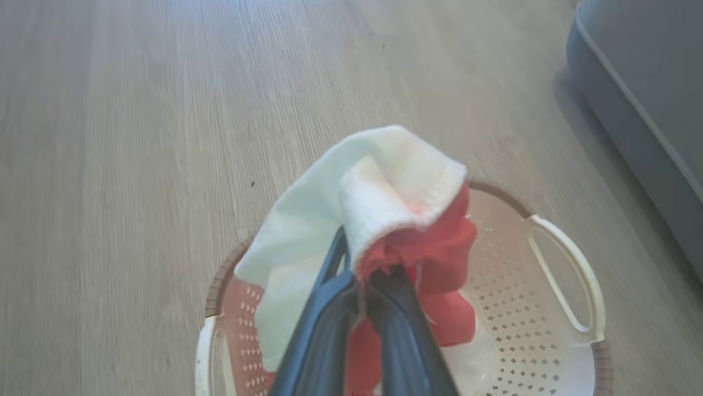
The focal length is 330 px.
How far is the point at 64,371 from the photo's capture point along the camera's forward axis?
0.37m

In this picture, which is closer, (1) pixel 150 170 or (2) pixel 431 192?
(2) pixel 431 192

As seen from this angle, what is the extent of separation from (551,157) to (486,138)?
112mm

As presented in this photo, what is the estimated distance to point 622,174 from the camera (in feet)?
1.67

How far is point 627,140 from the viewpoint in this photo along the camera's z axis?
1.485 ft

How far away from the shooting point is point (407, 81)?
22.01 inches

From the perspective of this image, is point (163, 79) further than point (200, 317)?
Yes

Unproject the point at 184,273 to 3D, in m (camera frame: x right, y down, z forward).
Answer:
(-0.206, 0.093, 0.413)

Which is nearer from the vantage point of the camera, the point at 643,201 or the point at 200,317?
the point at 200,317

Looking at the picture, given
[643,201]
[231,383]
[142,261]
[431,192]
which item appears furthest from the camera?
[643,201]

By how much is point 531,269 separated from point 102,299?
1.581 feet

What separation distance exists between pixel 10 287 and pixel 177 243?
0.652ft

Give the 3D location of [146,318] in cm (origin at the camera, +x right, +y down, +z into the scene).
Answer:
(-23.9, 14.1, 39.0)

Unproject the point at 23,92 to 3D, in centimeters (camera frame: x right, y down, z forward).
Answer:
(-50.6, -16.3, 50.6)

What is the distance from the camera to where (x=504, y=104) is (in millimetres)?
552

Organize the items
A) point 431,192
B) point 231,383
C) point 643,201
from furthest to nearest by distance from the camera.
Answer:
point 643,201
point 231,383
point 431,192

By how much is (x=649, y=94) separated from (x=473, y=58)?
0.955 feet

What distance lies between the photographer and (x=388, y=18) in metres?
0.62

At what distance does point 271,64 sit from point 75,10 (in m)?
0.38

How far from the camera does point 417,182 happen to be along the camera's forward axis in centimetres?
10.3

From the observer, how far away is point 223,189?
18.10 inches

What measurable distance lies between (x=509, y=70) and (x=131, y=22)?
2.252 ft

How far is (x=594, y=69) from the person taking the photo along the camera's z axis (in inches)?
18.21
